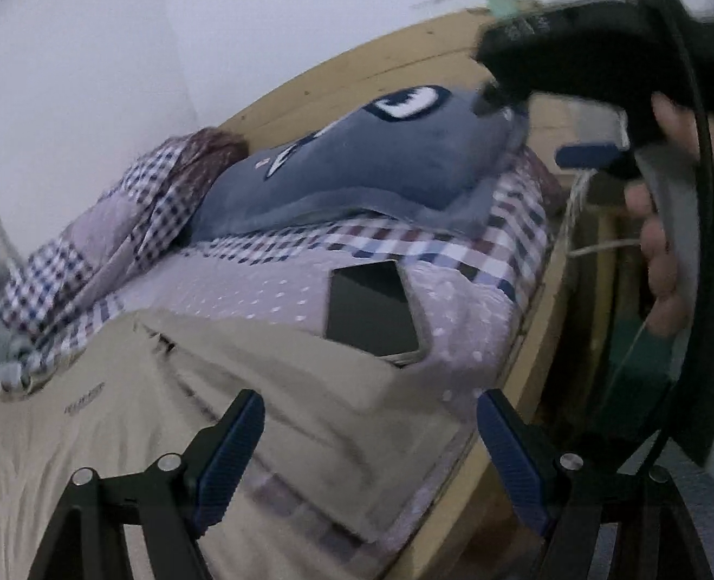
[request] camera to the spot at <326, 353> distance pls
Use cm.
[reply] approx. 24.8 cm
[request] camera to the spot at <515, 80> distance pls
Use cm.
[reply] approx. 11.5 cm
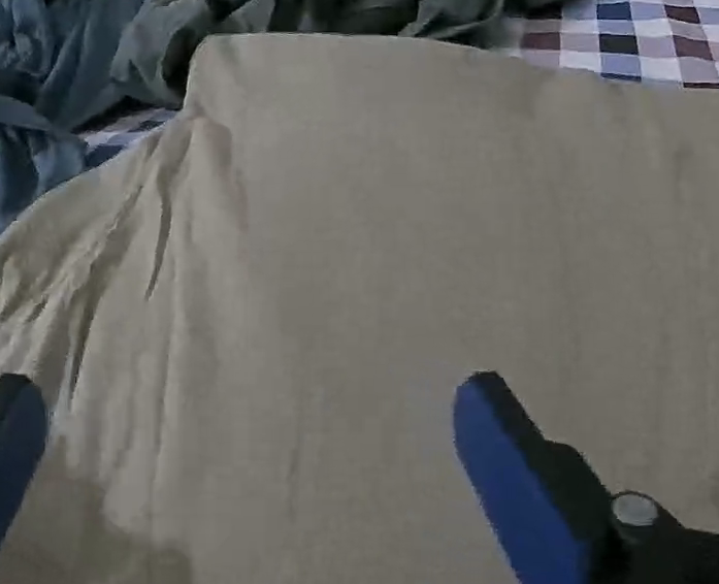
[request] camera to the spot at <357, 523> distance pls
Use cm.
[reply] approx. 18.2 cm
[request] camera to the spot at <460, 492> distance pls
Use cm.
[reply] approx. 18.0 cm
